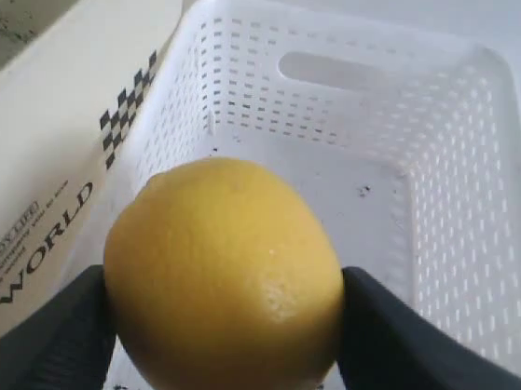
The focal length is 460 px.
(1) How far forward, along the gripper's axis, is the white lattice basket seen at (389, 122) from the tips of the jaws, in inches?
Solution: 5.6 inches
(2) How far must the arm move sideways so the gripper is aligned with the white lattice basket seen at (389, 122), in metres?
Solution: right: 0.090 metres
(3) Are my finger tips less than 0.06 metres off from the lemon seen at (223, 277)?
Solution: yes
